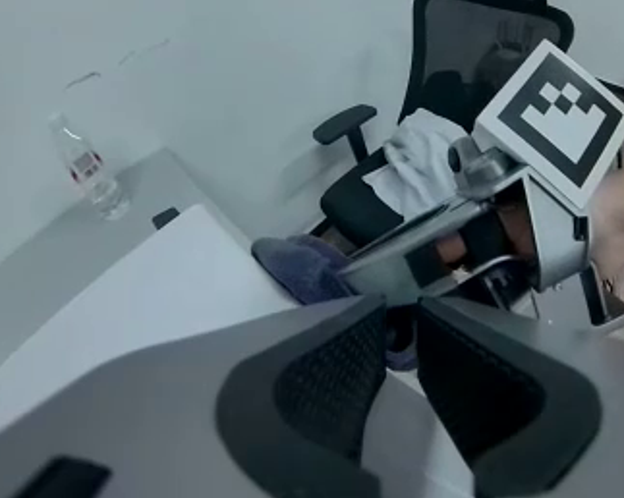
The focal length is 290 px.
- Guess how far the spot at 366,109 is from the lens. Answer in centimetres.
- 91.1 cm
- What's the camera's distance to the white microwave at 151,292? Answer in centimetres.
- 15.4 cm
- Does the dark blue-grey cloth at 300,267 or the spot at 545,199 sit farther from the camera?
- The dark blue-grey cloth at 300,267
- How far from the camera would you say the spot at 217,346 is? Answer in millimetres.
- 88 mm
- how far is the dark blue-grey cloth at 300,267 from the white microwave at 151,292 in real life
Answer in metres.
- 0.077 m
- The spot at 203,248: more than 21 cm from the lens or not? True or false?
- False
